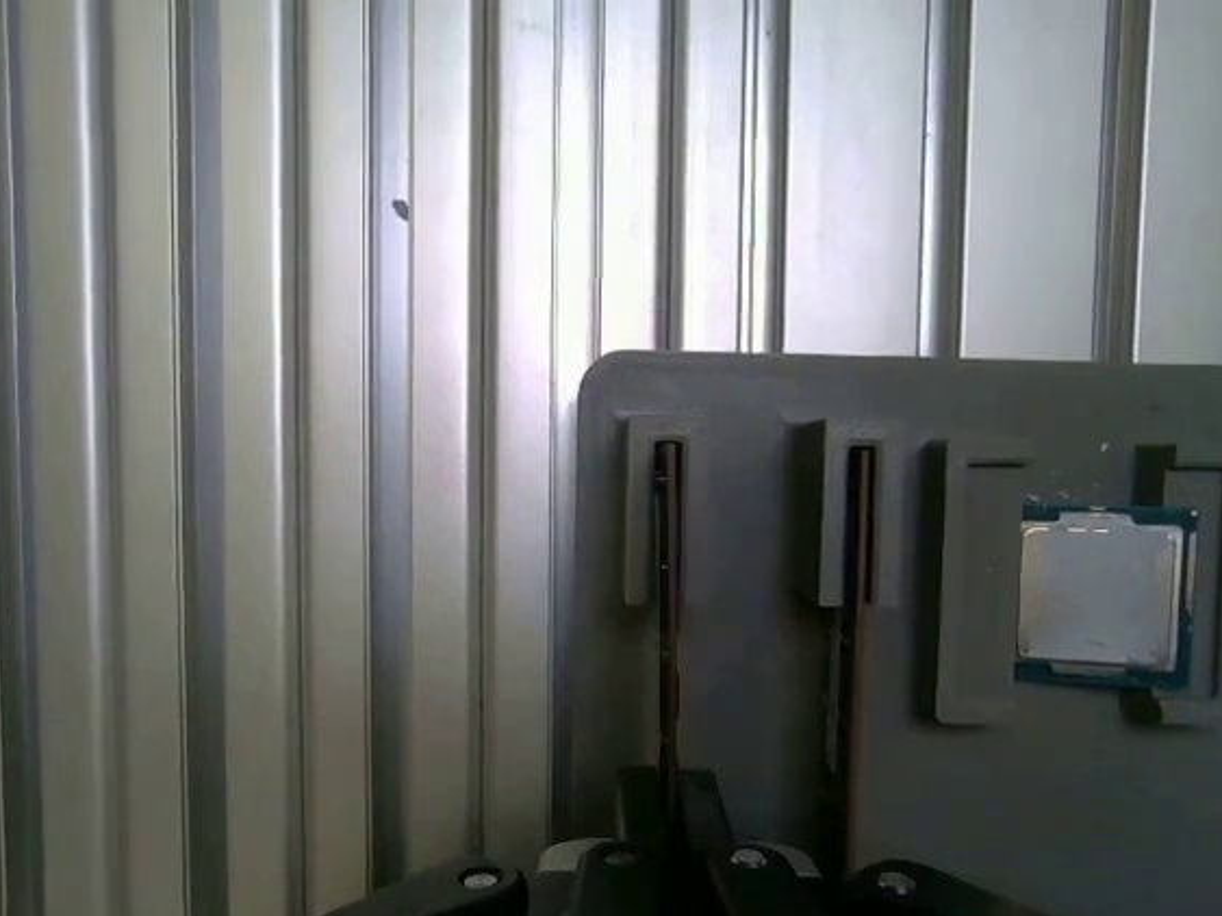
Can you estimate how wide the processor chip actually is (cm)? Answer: 3.3 cm.
